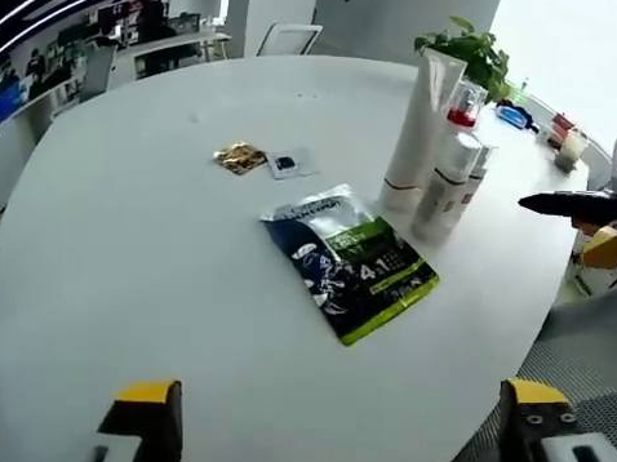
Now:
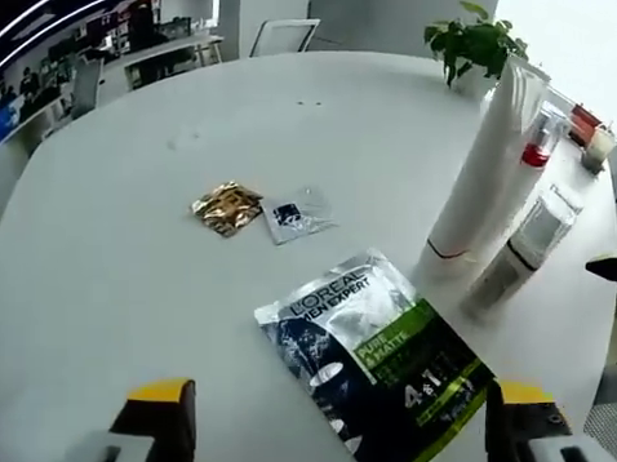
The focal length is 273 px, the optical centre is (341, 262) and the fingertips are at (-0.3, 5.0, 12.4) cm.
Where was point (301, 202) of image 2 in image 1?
[295, 156]
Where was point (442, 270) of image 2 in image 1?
[397, 202]
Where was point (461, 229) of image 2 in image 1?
[406, 166]
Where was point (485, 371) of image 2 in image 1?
[429, 269]
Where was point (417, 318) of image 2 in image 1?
[374, 227]
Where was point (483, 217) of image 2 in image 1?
[422, 160]
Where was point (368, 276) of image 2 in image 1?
[340, 200]
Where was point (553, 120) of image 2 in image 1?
[474, 93]
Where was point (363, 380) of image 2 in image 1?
[330, 257]
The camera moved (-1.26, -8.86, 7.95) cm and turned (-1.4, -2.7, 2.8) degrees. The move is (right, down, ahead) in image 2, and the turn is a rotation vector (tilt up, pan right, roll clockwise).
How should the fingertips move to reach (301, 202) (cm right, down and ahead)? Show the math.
In image 1: (295, 156)
Lens distortion: too large to triangulate
Depth by eye ≈ 27.2 cm
Right of the camera ≈ -4.1 cm
Down from the camera ≈ -6.1 cm
From the fingertips = (right, down, depth) − fingertips = (-4.1, -6.1, 27.2) − (-0.3, 5.0, 12.4) = (-3.8, -11.1, 14.8) cm
Is that point where the fingertips would close? no
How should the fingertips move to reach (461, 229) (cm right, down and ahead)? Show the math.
In image 1: (406, 166)
Lens distortion: too large to triangulate
Depth by eye ≈ 18.4 cm
Right of the camera ≈ 8.7 cm
Down from the camera ≈ -2.4 cm
From the fingertips = (right, down, depth) − fingertips = (8.7, -2.4, 18.4) − (-0.3, 5.0, 12.4) = (9.0, -7.4, 6.0) cm
Is that point where the fingertips would close? no
